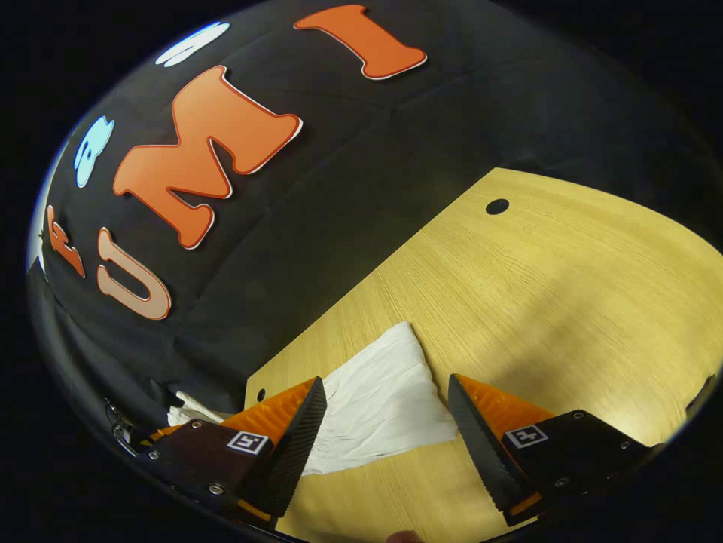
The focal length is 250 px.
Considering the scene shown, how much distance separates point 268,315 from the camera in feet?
1.909

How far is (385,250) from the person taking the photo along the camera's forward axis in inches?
22.17

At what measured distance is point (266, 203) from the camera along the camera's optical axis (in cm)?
41.3

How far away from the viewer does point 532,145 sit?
1.433 feet

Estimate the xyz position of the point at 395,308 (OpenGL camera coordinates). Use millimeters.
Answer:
(63, -81, -450)

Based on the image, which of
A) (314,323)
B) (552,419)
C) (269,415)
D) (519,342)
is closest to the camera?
(552,419)

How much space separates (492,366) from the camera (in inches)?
9.64

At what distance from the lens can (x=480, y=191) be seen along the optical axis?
50.8 centimetres

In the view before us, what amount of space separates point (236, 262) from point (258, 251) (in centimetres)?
6.0

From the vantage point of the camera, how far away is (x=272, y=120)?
0.315 m

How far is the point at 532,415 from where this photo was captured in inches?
2.86

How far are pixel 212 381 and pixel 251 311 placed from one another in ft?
1.403

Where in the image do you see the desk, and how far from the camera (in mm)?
(574, 302), 214 mm

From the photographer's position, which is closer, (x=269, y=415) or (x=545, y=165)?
(x=269, y=415)

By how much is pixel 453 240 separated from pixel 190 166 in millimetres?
542

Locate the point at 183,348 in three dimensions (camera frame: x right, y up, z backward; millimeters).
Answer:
(-587, -275, -587)

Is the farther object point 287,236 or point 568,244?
point 287,236

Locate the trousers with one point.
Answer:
(382, 392)

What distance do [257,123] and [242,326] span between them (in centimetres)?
54.5
